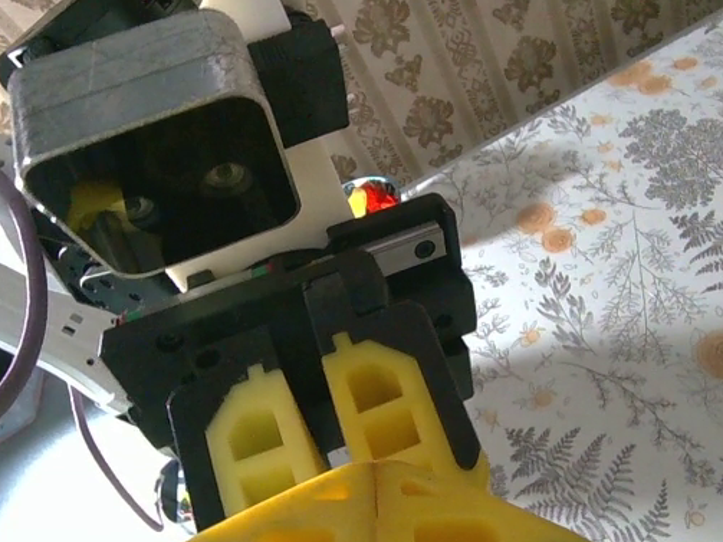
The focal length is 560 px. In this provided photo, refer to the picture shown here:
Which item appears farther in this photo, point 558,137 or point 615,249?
point 558,137

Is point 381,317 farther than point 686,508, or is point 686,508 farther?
point 686,508

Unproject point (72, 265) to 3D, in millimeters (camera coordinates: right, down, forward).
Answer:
(-135, -3, 261)

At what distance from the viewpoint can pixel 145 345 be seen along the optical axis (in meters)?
0.14

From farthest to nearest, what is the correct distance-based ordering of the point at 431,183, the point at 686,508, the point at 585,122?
the point at 431,183 → the point at 585,122 → the point at 686,508

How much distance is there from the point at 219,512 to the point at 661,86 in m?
0.63

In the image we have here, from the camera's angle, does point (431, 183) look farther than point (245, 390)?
Yes

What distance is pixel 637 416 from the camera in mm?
386

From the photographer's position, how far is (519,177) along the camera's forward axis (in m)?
0.60

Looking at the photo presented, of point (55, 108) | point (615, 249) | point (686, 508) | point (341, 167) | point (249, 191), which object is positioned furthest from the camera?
point (341, 167)

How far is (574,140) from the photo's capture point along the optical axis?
59.3 cm

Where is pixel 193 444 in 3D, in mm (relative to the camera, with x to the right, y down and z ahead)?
(-36, 37, 118)

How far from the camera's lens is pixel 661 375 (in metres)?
0.40

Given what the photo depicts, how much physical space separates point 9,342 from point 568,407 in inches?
15.35

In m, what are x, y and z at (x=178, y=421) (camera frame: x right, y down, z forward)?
(-0.040, 0.033, 0.121)

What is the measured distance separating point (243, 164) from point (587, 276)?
0.43m

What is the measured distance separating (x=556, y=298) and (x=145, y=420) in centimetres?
40.0

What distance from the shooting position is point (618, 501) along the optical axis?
35.8 cm

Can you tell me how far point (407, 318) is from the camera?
12.9 centimetres

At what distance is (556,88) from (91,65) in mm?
717

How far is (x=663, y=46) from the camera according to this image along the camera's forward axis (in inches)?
24.33

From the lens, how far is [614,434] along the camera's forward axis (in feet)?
1.26
